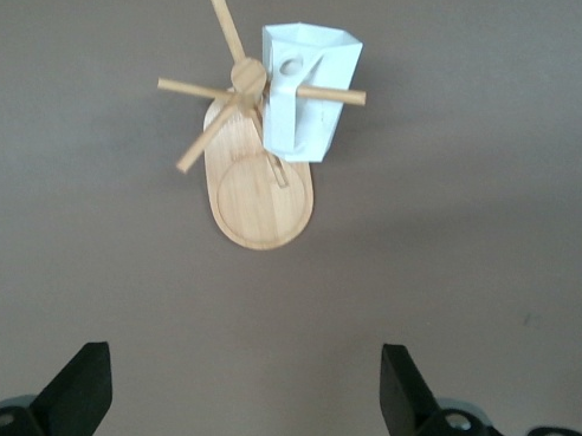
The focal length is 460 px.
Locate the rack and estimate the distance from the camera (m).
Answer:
(259, 201), 0.614 m

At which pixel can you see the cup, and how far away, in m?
(319, 119), 0.389 m

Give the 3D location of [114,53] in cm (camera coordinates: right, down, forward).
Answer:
(-23.0, -21.4, 57.9)

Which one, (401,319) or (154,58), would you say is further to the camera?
(401,319)

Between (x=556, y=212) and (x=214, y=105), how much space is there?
502 millimetres

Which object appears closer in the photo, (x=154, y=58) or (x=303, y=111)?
(x=303, y=111)

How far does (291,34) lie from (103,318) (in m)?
0.471

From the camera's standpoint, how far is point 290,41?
35.5cm

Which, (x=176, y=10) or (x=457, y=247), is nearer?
(x=176, y=10)

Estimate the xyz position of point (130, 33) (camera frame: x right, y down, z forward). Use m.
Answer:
(-0.208, -0.240, 0.577)

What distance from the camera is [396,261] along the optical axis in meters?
0.654

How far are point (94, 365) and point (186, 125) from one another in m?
0.501

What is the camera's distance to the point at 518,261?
66.8 cm

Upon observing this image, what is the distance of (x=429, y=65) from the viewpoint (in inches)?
24.18

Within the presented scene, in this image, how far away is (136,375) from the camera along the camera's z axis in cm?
65.0

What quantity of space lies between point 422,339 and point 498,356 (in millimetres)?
118

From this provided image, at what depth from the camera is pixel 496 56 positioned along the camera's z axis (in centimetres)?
62.0

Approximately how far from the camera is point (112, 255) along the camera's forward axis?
0.620 meters

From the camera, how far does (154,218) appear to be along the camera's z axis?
0.617m
